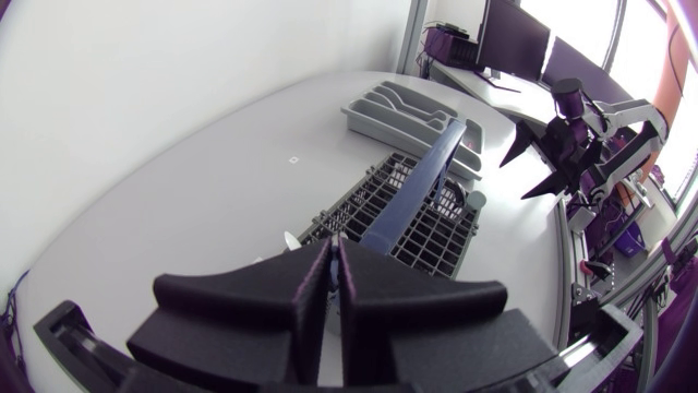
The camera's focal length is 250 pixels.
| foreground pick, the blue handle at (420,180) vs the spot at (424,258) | the blue handle at (420,180) |
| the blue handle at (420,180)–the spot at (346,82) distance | 75cm |
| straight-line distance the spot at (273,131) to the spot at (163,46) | 33cm |
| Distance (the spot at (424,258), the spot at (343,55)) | 94cm |
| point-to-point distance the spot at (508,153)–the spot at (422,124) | 24cm |
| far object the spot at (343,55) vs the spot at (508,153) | the spot at (343,55) |
